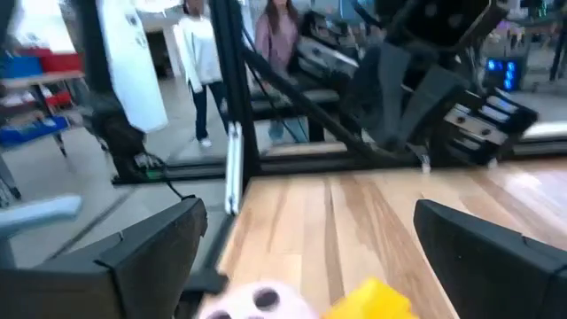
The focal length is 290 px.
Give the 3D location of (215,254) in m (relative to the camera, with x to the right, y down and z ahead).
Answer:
(-0.085, 0.116, 0.355)

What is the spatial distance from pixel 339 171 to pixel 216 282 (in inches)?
11.77

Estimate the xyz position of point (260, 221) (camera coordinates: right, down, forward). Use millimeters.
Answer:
(-33, 86, 411)

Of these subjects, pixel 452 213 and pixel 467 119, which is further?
pixel 467 119

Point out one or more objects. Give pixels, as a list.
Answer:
- pink die (257,300)

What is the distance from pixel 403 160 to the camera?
1.661 ft

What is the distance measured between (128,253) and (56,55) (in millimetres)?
3126

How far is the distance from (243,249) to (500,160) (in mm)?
457

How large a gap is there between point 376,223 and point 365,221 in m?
0.014

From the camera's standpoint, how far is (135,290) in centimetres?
6.6

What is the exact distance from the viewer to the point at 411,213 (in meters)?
0.388

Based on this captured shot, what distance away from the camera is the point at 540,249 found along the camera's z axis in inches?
2.65

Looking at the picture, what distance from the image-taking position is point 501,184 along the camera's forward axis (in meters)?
0.428

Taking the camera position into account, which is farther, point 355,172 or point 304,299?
point 355,172

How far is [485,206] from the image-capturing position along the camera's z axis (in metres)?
0.385

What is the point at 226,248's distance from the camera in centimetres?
36.4

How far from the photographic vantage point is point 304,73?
243mm

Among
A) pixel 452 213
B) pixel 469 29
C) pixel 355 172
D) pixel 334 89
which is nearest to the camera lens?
pixel 452 213
